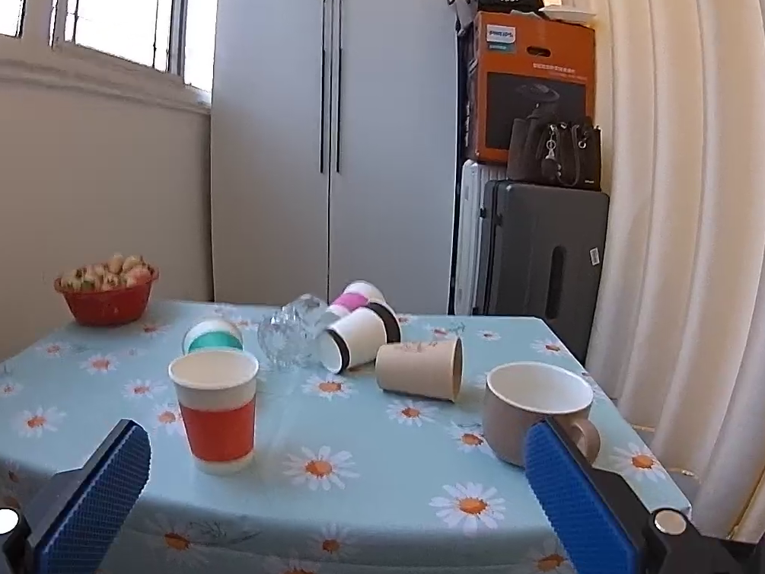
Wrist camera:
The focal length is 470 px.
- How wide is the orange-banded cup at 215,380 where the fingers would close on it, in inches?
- roughly 2.4 in
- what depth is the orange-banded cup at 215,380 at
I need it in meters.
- Roughly 0.364 m.
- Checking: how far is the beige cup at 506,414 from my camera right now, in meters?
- About 0.365 m from the camera.
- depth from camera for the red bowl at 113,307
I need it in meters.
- Somewhere near 0.682 m.
